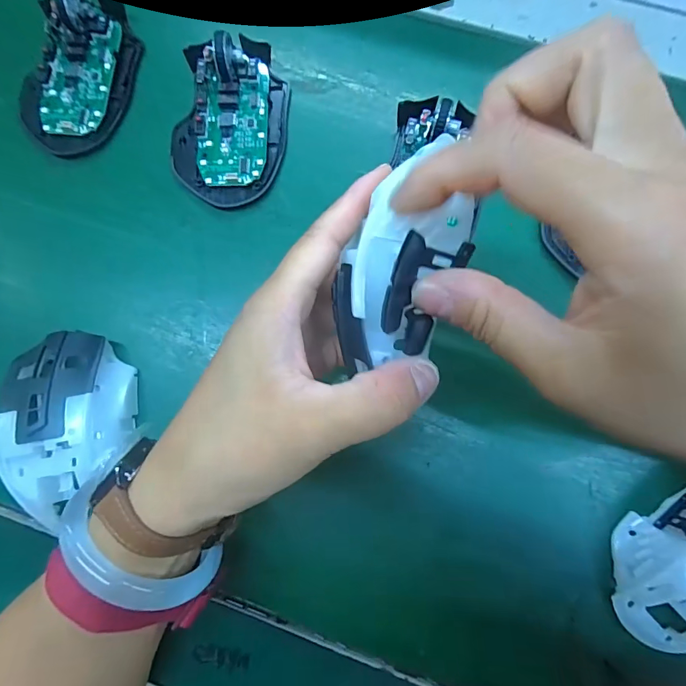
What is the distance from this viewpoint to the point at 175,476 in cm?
14.6

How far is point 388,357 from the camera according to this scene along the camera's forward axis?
158 millimetres

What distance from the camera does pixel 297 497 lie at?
0.841 feet

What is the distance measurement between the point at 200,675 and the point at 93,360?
7.28 inches

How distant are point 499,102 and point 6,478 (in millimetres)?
280

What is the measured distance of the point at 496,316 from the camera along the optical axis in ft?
0.429

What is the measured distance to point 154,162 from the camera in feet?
0.924

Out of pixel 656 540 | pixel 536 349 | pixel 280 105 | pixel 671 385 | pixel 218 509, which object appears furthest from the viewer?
pixel 280 105

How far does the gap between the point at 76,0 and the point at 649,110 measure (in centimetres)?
35.1

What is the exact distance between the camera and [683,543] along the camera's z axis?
0.205m

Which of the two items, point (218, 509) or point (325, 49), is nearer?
point (218, 509)

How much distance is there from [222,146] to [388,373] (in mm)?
213

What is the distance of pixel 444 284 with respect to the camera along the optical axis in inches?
5.39

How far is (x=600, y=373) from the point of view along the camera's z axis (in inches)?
4.44

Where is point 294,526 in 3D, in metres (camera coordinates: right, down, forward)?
(-0.030, 0.112, 0.253)

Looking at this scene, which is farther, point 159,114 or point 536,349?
point 159,114

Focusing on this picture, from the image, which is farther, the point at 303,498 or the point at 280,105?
the point at 280,105

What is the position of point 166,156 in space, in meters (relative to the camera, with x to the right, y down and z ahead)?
(-0.119, -0.127, 0.281)

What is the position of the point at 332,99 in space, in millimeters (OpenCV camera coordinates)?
(-8, -171, 291)

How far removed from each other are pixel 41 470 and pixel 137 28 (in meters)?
0.303

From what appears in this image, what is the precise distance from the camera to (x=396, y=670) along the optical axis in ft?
0.752

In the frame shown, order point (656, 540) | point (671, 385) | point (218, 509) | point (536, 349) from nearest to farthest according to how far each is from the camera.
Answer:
point (671, 385)
point (536, 349)
point (218, 509)
point (656, 540)

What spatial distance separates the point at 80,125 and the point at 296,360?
0.843 ft
